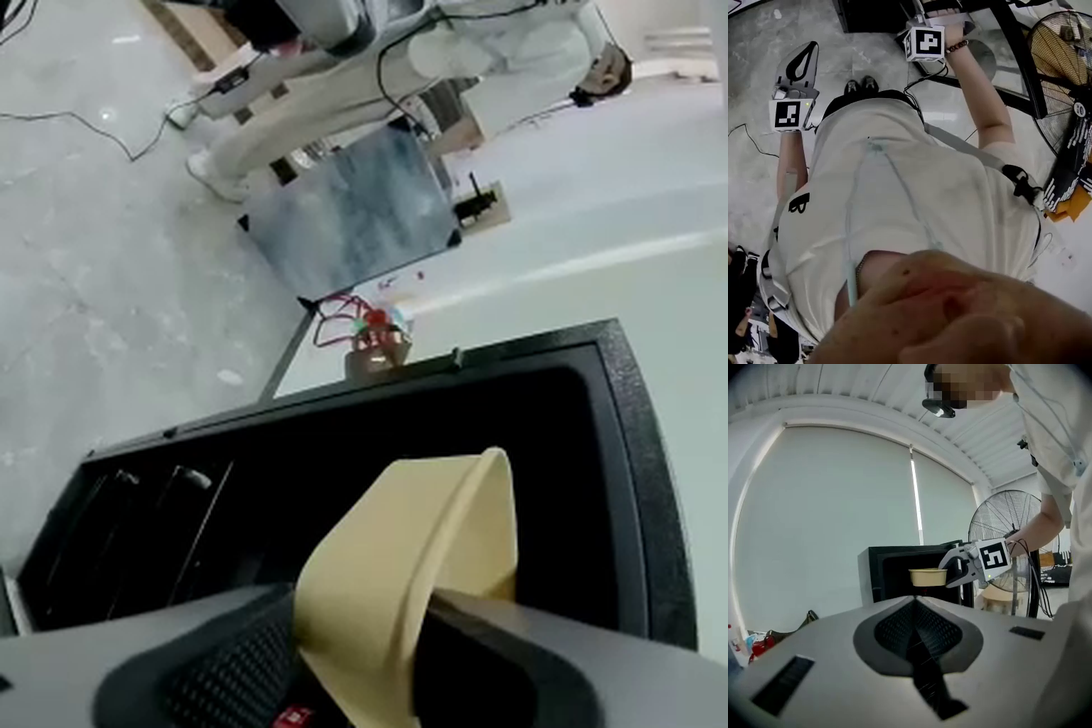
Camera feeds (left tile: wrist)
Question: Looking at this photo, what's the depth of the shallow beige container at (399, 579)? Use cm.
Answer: 8.9 cm or so.

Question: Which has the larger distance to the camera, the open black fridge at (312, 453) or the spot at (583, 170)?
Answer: It's the spot at (583, 170).

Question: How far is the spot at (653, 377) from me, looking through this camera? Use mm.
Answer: Roughly 742 mm from the viewpoint.

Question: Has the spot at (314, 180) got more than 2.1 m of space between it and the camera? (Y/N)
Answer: N

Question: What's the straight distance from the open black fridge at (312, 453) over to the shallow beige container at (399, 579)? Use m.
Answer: It's about 0.238 m.

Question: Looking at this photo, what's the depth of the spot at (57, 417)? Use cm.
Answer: Maybe 67.8 cm.

